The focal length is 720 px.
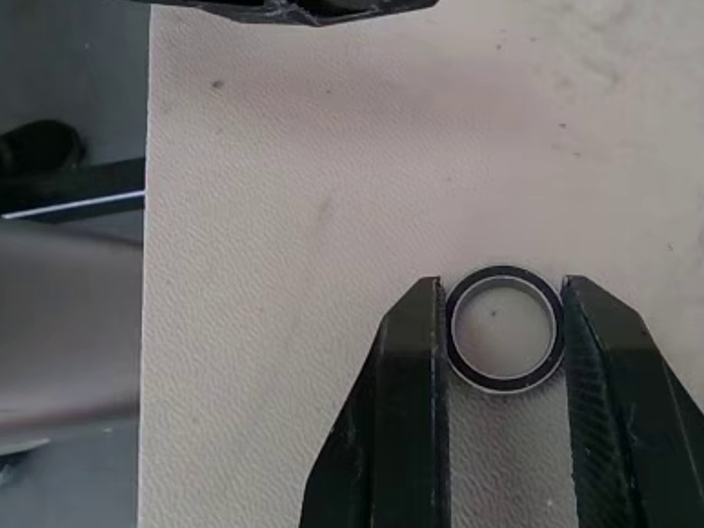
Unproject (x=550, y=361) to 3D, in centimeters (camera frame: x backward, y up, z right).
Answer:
(-10.1, -1.4, 2.8)

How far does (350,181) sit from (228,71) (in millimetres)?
33

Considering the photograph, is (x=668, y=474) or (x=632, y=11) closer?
(x=668, y=474)

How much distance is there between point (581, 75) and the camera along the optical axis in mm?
124

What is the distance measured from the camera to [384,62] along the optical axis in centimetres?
12.9

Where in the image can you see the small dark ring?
(504, 326)

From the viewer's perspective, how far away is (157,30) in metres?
0.14

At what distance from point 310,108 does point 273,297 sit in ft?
0.12

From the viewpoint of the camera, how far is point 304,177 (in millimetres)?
120

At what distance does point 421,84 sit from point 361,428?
2.82 inches

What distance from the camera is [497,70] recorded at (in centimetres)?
12.7

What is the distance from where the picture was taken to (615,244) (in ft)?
0.36

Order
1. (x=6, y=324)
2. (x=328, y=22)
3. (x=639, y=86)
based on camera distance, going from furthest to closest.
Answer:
(x=6, y=324), (x=639, y=86), (x=328, y=22)

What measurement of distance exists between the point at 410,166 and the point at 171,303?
43 millimetres

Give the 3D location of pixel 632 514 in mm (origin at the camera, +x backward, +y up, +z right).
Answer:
(-65, -23, 25)

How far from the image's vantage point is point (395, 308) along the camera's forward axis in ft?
0.28

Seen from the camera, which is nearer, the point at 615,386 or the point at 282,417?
the point at 615,386

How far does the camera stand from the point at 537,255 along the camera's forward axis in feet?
0.36
